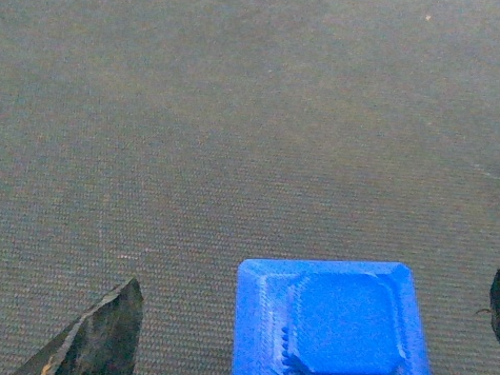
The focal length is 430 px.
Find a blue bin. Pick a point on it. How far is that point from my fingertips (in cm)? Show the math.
Where the fingertips would meet: at (313, 296), depth ≈ 10.0 cm
Blue bin: at (332, 360), depth ≈ 7.6 cm
Forward = object depth - fingertip depth = 7.6 - 10.0 = -2.4 cm
Right of the fingertips ≈ 0.1 cm
Down from the fingertips ≈ 0.6 cm
Distance = sqrt(forward^2 + right^2 + down^2) = sqrt((-2.4)^2 + 0.1^2 + 0.6^2) = 2.5 cm
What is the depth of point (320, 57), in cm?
29.8
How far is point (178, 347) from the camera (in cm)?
17.0
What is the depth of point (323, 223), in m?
0.209
